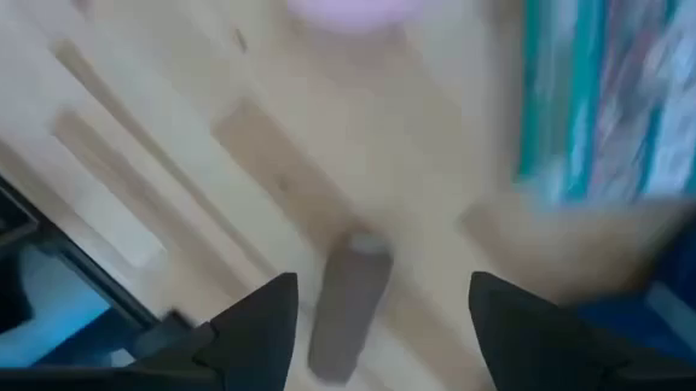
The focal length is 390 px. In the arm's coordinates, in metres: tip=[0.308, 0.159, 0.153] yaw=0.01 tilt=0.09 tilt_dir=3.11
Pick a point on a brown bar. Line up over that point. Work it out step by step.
Brown bar: pixel (351, 301)
Going straight down, the gripper lands at: (386, 162)
Gap right in the picture ≈ -0.022 m
Gap up in the picture ≈ -0.089 m
Picture right, in the arm's axes = (cos(yaw), sin(yaw)) = (cos(0.01), sin(0.01)) = (1.000, 0.010)
Picture up, in the arm's axes = (-sin(yaw), cos(yaw)) = (-0.010, 1.000)
Move = gap right · picture right + gap up · picture up = -0.022 · (1.000, 0.010) + (-0.089) · (-0.010, 1.000) = (-0.021, -0.089) m
New position = tip + move = (0.308, 0.159) + (-0.021, -0.089) = (0.287, 0.070) m
Distance to move = √((-0.021)² + (-0.089)²) = 0.091 m
Lined up before moving (within 0.02 m)? 0.091 ≥ 0.02, so no
